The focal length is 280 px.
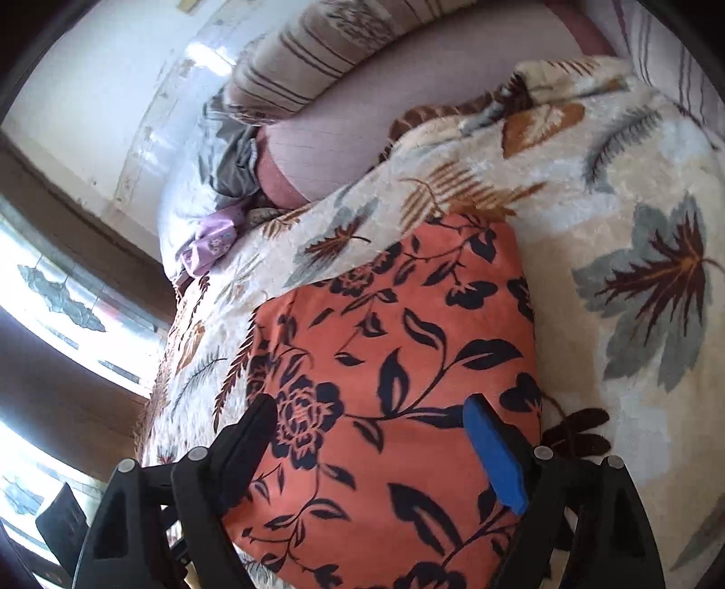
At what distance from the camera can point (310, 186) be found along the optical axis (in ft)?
1.641

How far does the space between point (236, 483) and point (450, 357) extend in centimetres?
11.5

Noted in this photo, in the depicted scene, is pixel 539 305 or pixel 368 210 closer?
pixel 539 305

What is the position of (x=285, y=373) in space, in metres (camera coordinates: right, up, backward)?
(-0.066, -0.043, -0.213)

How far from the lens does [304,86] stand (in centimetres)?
32.4

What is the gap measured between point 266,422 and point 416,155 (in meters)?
0.395

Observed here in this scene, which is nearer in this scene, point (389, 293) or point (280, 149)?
point (389, 293)

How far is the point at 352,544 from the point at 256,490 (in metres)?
0.105

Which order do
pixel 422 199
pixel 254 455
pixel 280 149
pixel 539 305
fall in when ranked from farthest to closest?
pixel 280 149, pixel 422 199, pixel 539 305, pixel 254 455

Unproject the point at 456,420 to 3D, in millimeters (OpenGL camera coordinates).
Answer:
(43, -50, -125)

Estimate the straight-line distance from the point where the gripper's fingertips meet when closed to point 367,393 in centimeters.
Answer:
3.3

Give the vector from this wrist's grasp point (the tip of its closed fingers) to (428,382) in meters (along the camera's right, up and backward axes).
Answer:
(0.031, 0.003, -0.013)

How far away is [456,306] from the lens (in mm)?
155

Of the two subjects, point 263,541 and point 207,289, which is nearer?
point 263,541

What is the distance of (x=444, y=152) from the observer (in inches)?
12.53

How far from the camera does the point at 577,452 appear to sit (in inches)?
4.35

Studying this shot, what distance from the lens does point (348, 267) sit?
0.317 m

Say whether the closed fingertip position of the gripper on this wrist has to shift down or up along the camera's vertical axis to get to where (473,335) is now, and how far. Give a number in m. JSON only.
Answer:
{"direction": "up", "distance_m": 0.028}

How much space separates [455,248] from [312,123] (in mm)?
417

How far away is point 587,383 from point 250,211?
679 millimetres

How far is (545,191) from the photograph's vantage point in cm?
20.0

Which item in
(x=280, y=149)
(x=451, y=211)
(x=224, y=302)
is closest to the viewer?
(x=451, y=211)

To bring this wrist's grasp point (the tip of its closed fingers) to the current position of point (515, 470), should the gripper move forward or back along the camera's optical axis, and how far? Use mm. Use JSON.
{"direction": "back", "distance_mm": 64}

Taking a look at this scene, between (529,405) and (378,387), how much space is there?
0.276 ft

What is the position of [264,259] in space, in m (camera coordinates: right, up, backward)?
(-0.197, 0.113, -0.499)

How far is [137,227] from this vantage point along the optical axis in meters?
0.930

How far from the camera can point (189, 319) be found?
660mm
